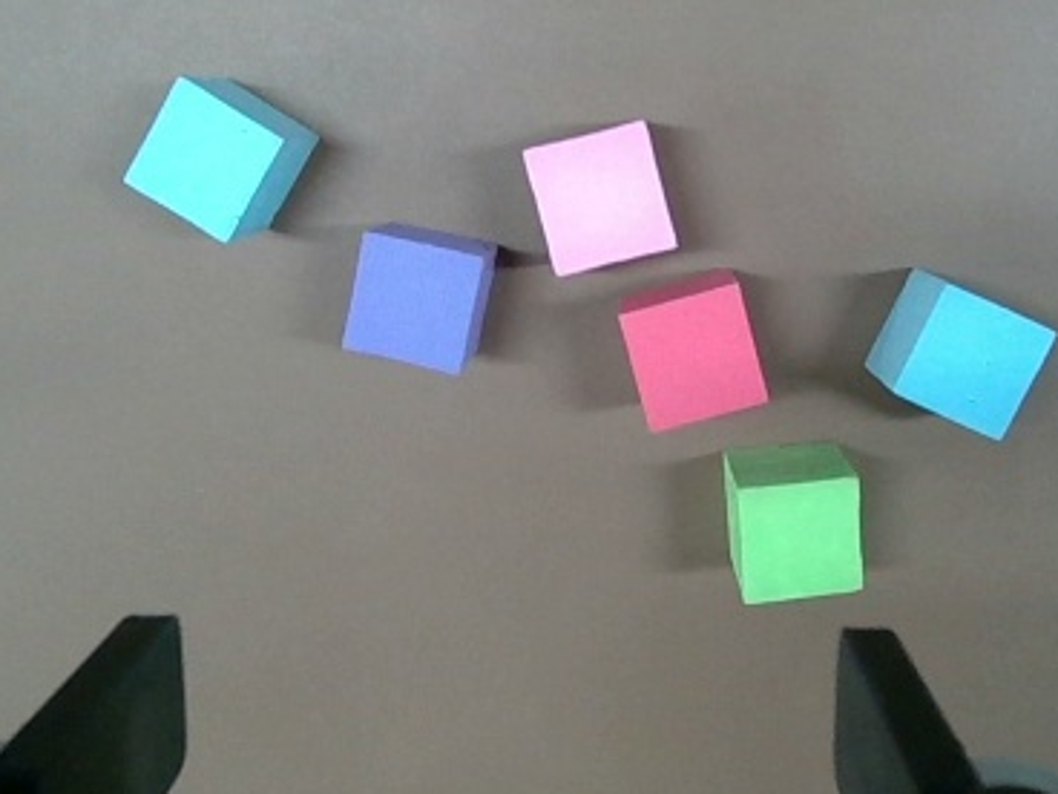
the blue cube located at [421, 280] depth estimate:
537 millimetres
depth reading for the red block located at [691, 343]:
539 millimetres
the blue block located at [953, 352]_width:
76 millimetres
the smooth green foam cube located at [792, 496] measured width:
63 millimetres
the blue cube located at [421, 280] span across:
64 millimetres
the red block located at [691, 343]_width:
58 millimetres
